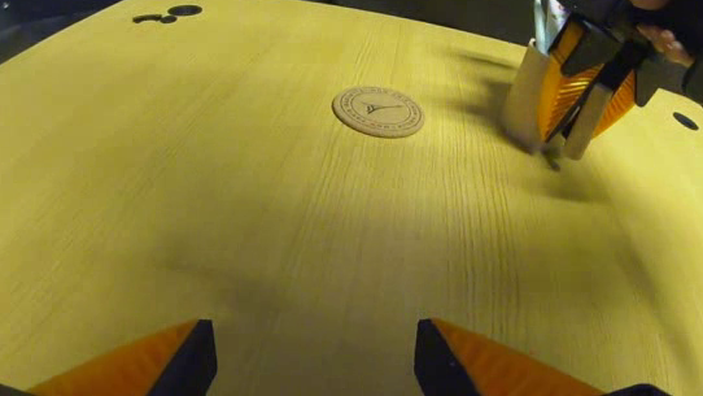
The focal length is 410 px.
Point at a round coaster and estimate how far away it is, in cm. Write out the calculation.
Position in the image: (376, 112)
Opposite edges: (335, 112), (422, 112)
Size in pixels = 422 - 335 = 87 px
Real size ≈ 8.8 cm
Depth = focal length × real size / size in pixels = 410 × 8.8 / 87 = 41.5 cm
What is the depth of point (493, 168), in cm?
34.1
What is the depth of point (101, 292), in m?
0.197
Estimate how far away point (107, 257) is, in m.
0.219
